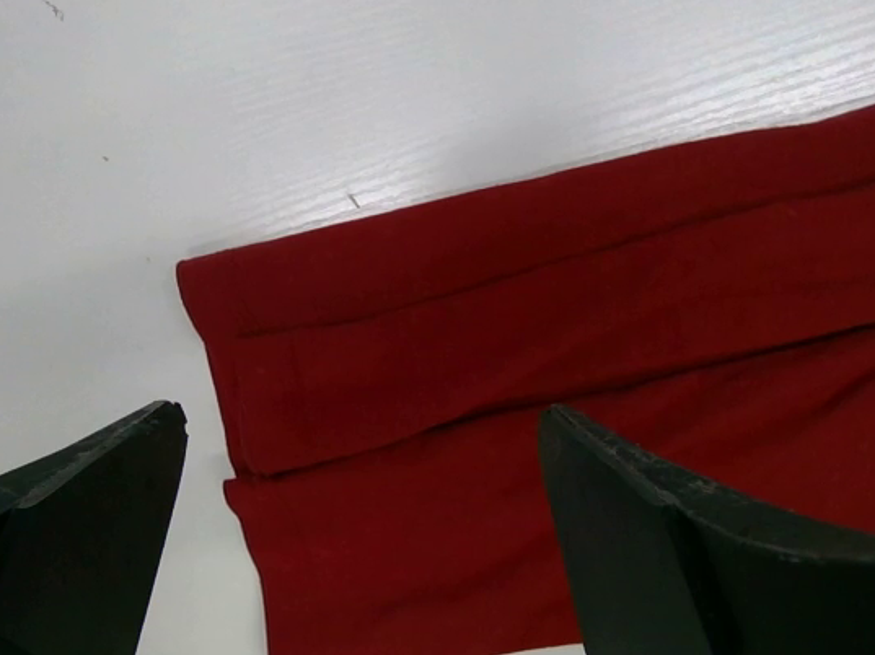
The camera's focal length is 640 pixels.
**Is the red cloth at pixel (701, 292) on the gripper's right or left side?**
right

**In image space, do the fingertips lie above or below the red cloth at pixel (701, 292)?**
below

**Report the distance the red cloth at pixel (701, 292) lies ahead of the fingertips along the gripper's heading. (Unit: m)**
0.087 metres

